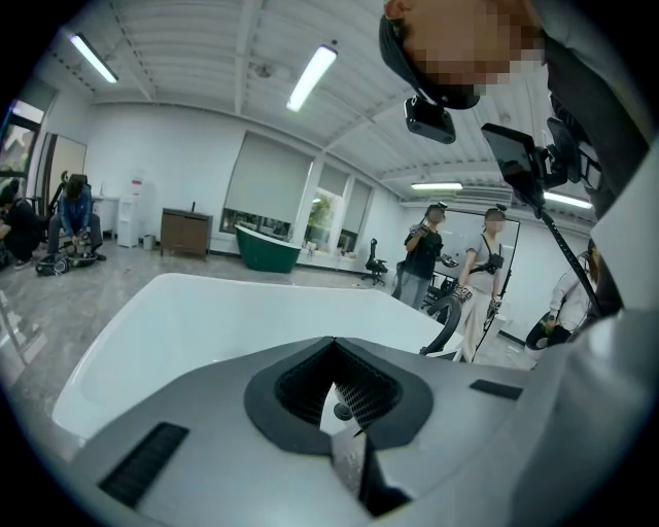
Point (394,147) is less than 400 cm from camera, true? (yes/no) Answer: yes
depth from camera for point (322,226) Answer: 365 cm
How far is point (303,199) beyond point (430,255) as seen from the camera? Answer: 185 cm
What depth does the camera see point (236,165) at? Answer: 236 cm
Let me check the distance from point (464,292) to point (303,199). Answer: 318 cm
Seen from the camera, which is farther off, point (208,175) or point (464,292)? Answer: point (208,175)
